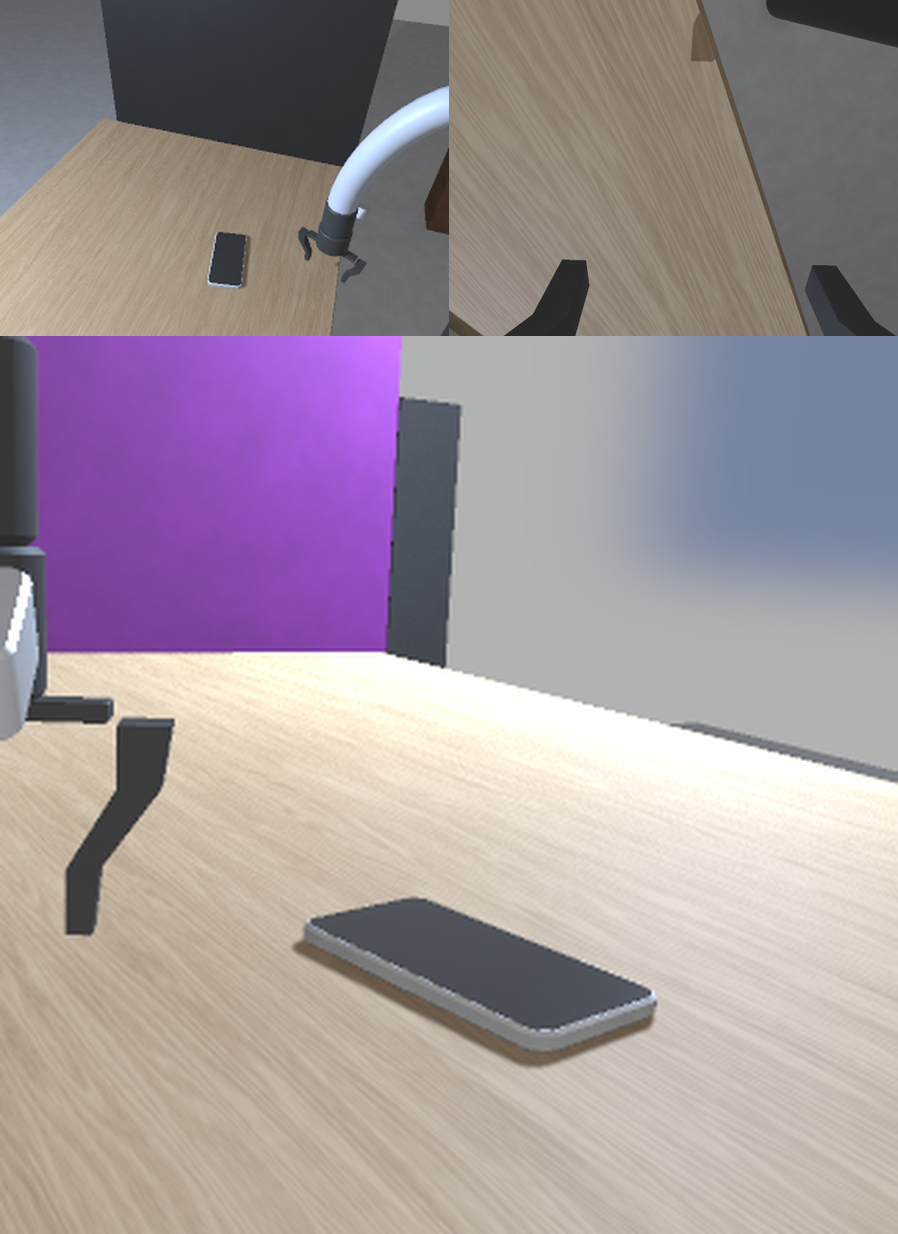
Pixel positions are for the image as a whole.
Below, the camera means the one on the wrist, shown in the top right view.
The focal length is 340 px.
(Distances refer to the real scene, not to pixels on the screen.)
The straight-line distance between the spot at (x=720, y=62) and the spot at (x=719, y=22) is 33.0 inches.
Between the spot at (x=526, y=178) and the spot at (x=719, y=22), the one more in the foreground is the spot at (x=526, y=178).
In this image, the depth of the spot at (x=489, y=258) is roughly 6.6 inches.
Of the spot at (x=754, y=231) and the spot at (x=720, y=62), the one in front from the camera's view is the spot at (x=720, y=62).
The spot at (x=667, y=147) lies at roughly 5.5 inches from the camera.
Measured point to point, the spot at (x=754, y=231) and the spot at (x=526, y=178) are 4.2 inches apart.
